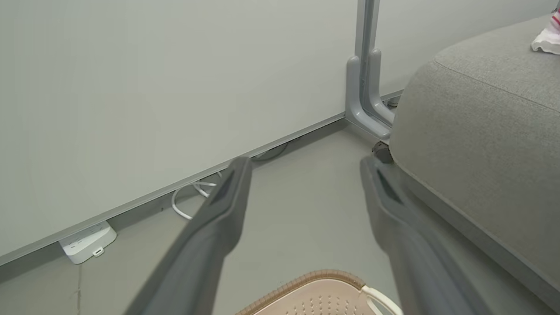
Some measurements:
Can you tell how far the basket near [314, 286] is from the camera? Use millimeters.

391 mm

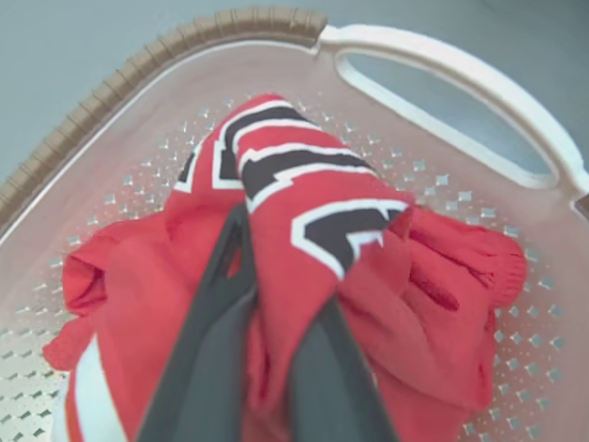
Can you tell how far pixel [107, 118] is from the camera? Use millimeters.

192 mm

